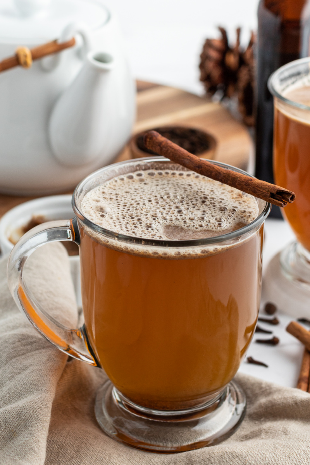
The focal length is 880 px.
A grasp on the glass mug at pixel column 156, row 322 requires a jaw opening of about 9.0 centimeters.
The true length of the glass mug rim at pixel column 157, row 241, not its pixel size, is 7.8 centimeters.
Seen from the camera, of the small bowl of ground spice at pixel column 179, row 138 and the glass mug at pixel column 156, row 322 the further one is the small bowl of ground spice.
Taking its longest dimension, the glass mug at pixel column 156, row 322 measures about 12.9 centimeters.
